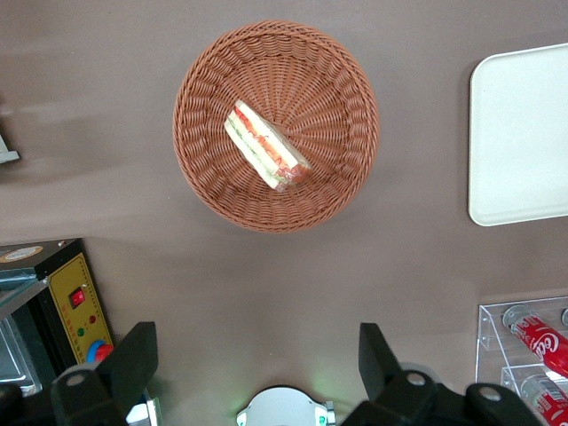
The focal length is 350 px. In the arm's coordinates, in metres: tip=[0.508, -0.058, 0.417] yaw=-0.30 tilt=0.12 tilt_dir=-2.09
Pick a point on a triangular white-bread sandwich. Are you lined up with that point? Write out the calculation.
Triangular white-bread sandwich: at (279, 163)
Spot straight below the gripper: (284, 177)
Offset right in the image ≈ -0.004 m
Offset up in the image ≈ 0.039 m
Image right, in the arm's axes = (cos(yaw), sin(yaw)) = (cos(-0.30), sin(-0.30)) = (0.955, -0.296)
Image up, in the arm's axes = (-sin(yaw), cos(yaw)) = (0.296, 0.955)
Move = offset right × image right + offset up × image up = -0.004 × (0.955, -0.296) + 0.039 × (0.296, 0.955) = (0.008, 0.038) m
Goal = tip + move = (0.508, -0.058) + (0.008, 0.038) = (0.516, -0.020) m
Distance to move = √(0.008² + 0.038²) = 0.039 m
Lined up (within 0.02 m)? 0.039 ≥ 0.02, so no
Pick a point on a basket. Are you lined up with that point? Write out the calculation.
Basket: at (290, 71)
Spot straight below the gripper: (284, 177)
Offset right in the image ≈ 0.011 m
Offset up in the image ≈ 0.159 m
Image right, in the arm's axes = (cos(yaw), sin(yaw)) = (cos(-0.30), sin(-0.30)) = (0.955, -0.296)
Image up, in the arm's axes = (-sin(yaw), cos(yaw)) = (0.296, 0.955)
Move = offset right × image right + offset up × image up = 0.011 × (0.955, -0.296) + 0.159 × (0.296, 0.955) = (0.058, 0.149) m
Goal = tip + move = (0.508, -0.058) + (0.058, 0.149) = (0.566, 0.091) m
Distance to move = √(0.058² + 0.149²) = 0.160 m
Lined up (within 0.02 m)? 0.160 ≥ 0.02, so no
